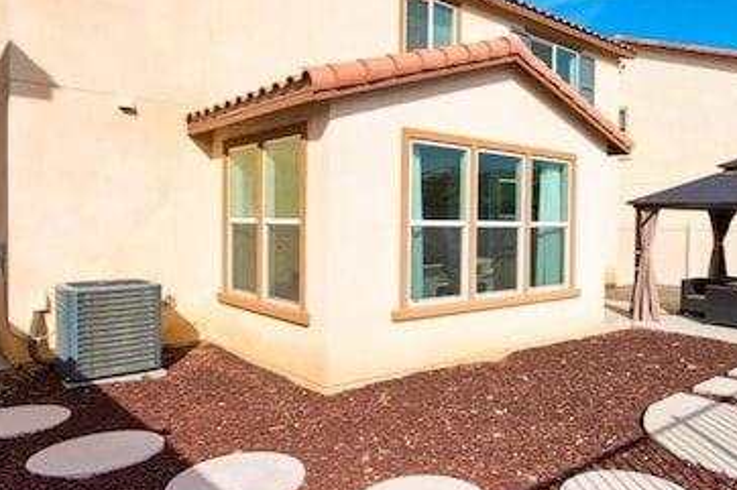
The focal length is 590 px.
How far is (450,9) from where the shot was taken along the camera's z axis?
11086mm

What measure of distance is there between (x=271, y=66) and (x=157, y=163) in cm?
223

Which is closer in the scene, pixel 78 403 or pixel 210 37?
pixel 78 403

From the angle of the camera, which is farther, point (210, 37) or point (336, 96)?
point (210, 37)

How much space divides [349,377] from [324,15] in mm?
5937

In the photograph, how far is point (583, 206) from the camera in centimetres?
857

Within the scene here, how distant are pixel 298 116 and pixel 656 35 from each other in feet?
49.8

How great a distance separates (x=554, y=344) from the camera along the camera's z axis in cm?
824

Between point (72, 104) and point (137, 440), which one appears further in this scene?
point (72, 104)

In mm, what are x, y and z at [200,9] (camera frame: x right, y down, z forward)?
(-2211, -3227, 8476)

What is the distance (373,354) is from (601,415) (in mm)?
2463

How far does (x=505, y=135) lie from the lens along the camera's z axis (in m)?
7.44

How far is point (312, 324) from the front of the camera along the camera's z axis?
6413 millimetres

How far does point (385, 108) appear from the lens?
21.0 feet

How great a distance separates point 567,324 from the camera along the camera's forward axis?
8557 millimetres

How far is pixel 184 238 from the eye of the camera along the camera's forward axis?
27.6 ft

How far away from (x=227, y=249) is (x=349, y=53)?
12.5ft

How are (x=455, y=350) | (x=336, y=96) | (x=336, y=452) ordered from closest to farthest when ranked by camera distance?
1. (x=336, y=452)
2. (x=336, y=96)
3. (x=455, y=350)

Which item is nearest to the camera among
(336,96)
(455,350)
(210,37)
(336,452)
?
(336,452)

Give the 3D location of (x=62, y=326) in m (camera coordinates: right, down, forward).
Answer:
(-3.22, 0.87, 7.06)

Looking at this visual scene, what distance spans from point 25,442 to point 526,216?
575 centimetres

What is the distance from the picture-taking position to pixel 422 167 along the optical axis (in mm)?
6811

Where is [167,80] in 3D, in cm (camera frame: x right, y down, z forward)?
(-257, -219, 832)
